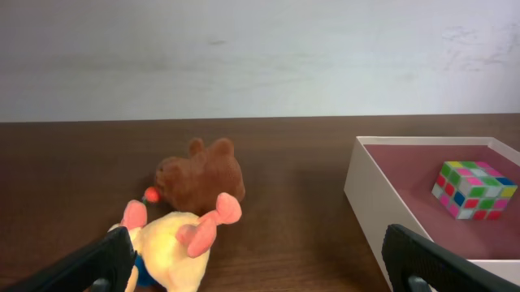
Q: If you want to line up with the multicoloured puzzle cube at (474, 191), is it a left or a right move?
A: right
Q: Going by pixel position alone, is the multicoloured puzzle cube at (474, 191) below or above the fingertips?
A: above
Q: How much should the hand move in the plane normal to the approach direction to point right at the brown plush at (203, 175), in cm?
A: 7.0 cm to the left, then 10.2 cm down
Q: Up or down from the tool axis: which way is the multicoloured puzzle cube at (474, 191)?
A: down
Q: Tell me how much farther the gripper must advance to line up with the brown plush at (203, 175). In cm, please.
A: 20.4 cm
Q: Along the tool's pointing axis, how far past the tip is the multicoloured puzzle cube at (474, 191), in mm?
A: 193 mm
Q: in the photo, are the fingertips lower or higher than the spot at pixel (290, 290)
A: higher
